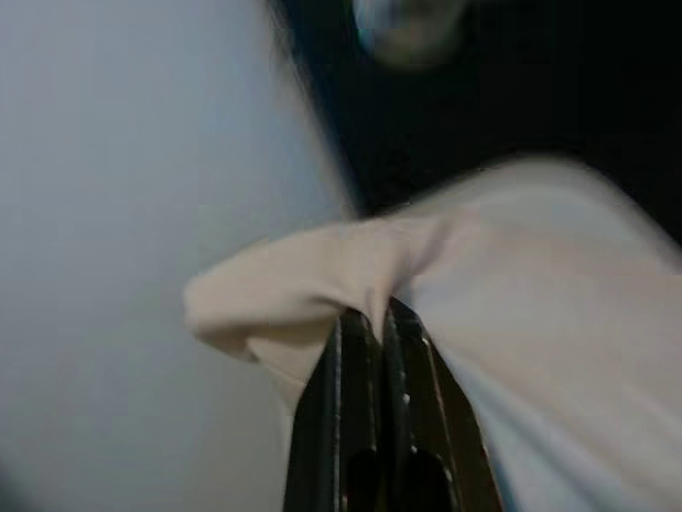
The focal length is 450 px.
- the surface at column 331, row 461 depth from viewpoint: 6.6 centimeters
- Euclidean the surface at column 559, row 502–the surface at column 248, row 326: 8.6 centimeters
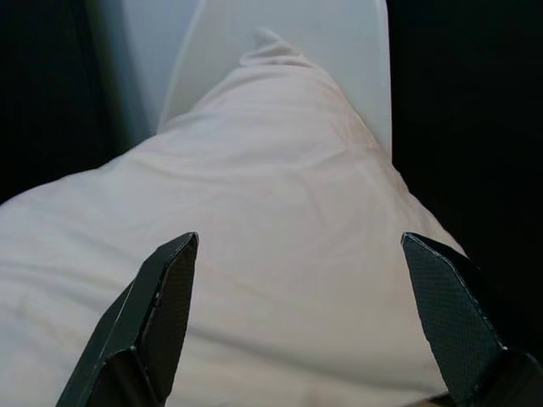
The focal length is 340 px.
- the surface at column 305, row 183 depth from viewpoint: 28.8 centimeters
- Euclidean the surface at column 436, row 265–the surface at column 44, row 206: 30.5 centimeters
